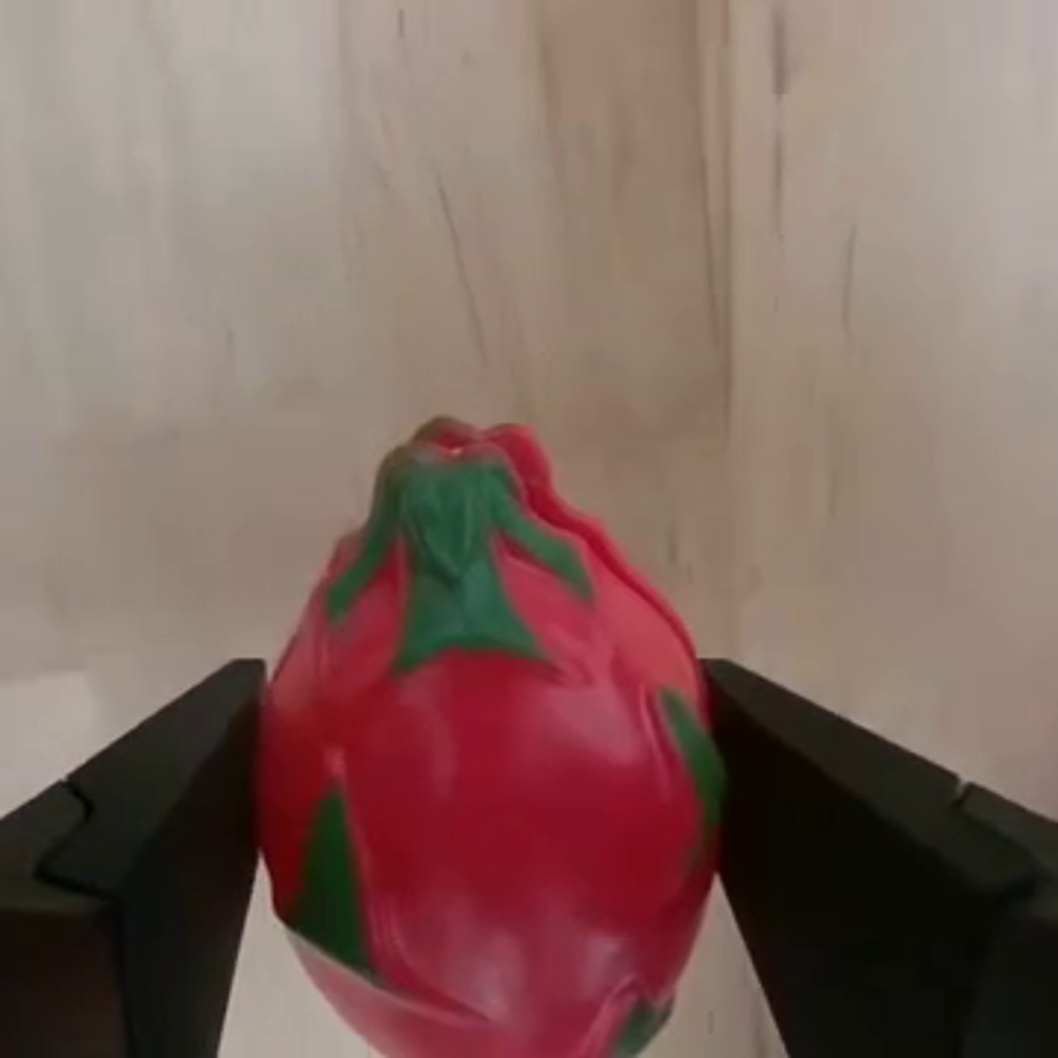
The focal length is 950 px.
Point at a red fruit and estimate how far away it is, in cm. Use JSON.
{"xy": [489, 765], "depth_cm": 7.5}
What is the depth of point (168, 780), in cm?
7.3
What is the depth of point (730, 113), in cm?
12.1
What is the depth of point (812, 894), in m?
0.081
